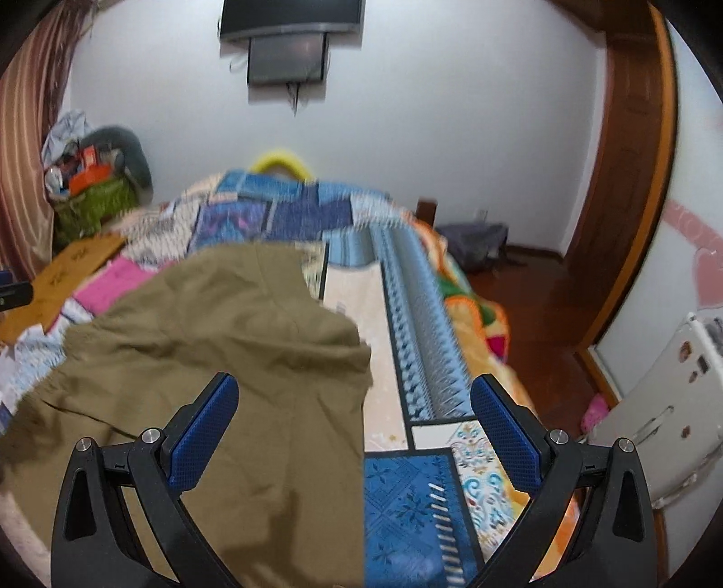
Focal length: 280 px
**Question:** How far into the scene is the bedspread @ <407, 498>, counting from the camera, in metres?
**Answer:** About 0.185 m.

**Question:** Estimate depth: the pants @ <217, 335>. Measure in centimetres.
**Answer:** About 24.9 cm.

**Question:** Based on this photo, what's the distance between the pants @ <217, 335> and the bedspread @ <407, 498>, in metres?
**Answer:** About 0.228 m.

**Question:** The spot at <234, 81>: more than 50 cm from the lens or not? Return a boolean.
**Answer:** True

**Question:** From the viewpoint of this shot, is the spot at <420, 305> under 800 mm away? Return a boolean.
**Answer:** True

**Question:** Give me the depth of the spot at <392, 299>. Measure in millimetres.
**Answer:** About 400 mm.

